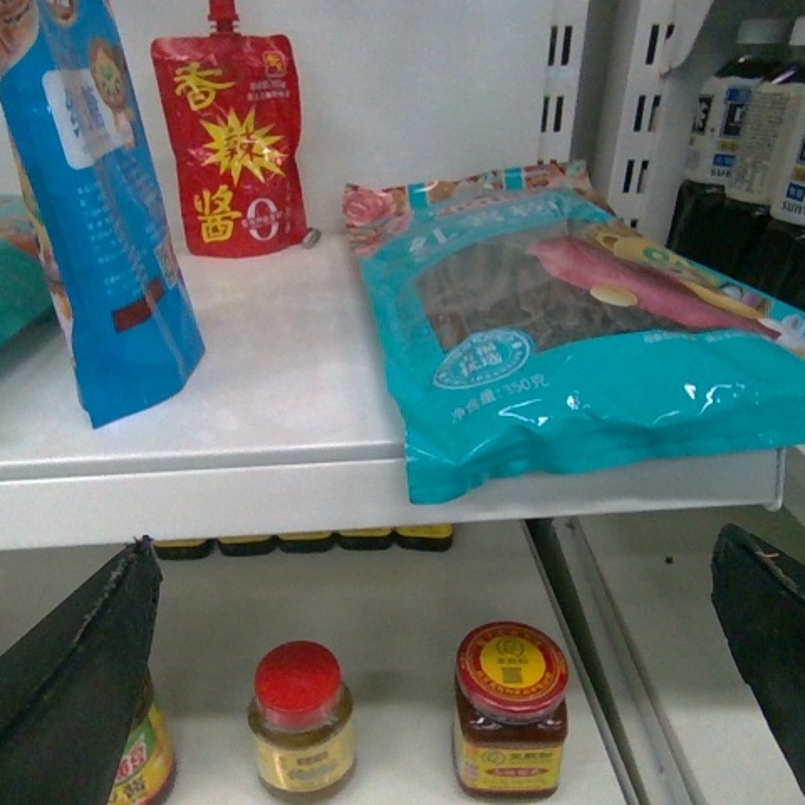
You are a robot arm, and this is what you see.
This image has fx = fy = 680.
Operator: Sideways move to line up with the teal noodle bag at x=554, y=344, please. Round it. Write numbers in words.
Robot: right seven centimetres
Operator: The gripper should point straight at the teal noodle packet at x=56, y=57. How far must it move in each in-plane direction? Round it. Write numbers in words.
Robot: left twelve centimetres, up six centimetres
Operator: Given the gripper's current pointing direction, how far ahead of the fingertips is the teal noodle bag at x=554, y=344? Round it. Write numbers in words.
Robot: eighteen centimetres
